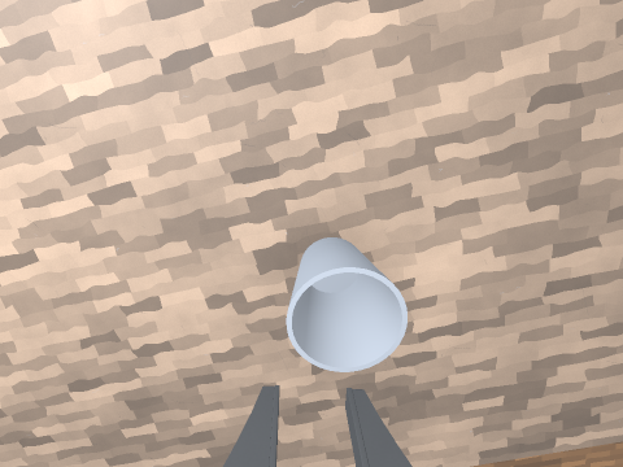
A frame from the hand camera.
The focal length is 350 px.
Prompt: At what distance from the camera does the surface at (105, 180) appear?
Response: about 0.240 m

Prompt: Report the point-to-point distance between the surface at (105, 180) and the cup at (344, 309).
Response: about 0.194 m

Prompt: Could you estimate how far the surface at (266, 42) is from the camera?
Response: about 0.220 m

Prompt: Estimate the real-world distance between the surface at (161, 119) and the surface at (266, 42).
Response: about 0.085 m

Prompt: Estimate the camera's range to the cup at (344, 309).
Response: about 0.255 m

Prompt: I need to know which of the surface at (297, 458) and the surface at (161, 119) is farther from the camera.
Response: the surface at (297, 458)

